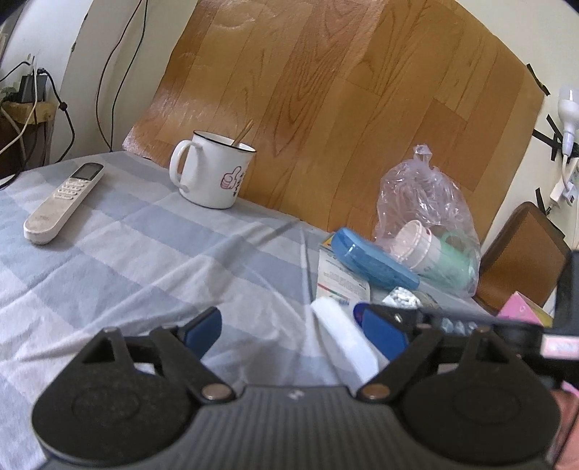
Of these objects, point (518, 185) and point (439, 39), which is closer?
point (439, 39)

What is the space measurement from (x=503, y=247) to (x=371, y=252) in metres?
0.442

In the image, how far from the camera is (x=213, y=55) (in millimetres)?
394

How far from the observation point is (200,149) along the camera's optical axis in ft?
0.976

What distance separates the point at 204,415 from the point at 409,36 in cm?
54.8

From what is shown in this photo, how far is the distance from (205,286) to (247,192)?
295 millimetres

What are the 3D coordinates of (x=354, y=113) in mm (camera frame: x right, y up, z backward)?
(103, 237, -425)

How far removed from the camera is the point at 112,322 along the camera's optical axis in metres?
0.130

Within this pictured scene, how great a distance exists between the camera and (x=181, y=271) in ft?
0.655

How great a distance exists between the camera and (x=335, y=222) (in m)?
0.483

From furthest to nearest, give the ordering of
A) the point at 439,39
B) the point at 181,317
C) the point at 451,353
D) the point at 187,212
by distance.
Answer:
the point at 439,39
the point at 187,212
the point at 181,317
the point at 451,353

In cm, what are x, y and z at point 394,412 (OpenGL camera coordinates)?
(2.5, -4.2, -5.6)

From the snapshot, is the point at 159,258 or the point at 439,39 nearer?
the point at 159,258

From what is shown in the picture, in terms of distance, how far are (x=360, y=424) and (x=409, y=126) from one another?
0.492 metres

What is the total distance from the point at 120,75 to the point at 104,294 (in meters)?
0.529

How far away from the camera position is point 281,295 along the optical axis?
0.770ft

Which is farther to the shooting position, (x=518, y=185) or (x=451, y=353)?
(x=518, y=185)

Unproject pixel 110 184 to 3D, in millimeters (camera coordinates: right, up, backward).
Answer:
(-232, 80, -271)

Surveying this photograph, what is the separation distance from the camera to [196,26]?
0.365 m

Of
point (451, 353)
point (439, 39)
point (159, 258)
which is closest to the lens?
point (451, 353)

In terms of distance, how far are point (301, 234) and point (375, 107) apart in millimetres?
266

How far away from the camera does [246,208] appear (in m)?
0.389

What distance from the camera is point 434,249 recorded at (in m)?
0.414
